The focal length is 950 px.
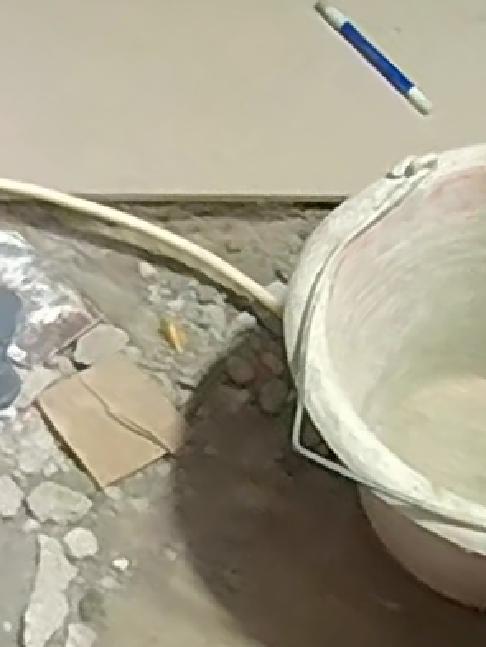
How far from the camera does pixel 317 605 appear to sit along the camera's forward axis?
52.6 centimetres

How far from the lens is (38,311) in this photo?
60.7 centimetres

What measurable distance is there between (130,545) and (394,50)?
0.444m

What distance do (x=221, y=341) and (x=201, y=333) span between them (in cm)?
1.5

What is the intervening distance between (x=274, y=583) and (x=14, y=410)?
0.609 ft

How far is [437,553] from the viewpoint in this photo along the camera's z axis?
536 millimetres

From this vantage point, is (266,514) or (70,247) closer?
(266,514)

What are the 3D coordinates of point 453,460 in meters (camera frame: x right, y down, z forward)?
(0.131, 0.085, 0.601)

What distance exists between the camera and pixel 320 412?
41.1 cm

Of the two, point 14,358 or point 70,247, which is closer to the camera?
point 14,358

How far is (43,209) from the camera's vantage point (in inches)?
25.82

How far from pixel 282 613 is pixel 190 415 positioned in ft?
0.446

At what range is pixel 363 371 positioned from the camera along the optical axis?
0.558 meters

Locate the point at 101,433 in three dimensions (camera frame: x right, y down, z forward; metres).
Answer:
(-0.085, 0.066, 0.575)

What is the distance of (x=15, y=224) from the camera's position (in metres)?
0.655

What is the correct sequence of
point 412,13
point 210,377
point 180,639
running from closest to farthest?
point 180,639, point 210,377, point 412,13

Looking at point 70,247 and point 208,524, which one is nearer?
point 208,524

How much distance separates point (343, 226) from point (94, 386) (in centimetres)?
20.0

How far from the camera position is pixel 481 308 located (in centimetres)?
59.1

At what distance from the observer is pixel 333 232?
18.79 inches

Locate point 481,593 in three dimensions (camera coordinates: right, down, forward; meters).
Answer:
(0.129, 0.145, 0.524)

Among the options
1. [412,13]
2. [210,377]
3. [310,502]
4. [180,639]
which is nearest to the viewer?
[180,639]

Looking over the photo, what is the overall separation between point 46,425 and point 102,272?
125 mm
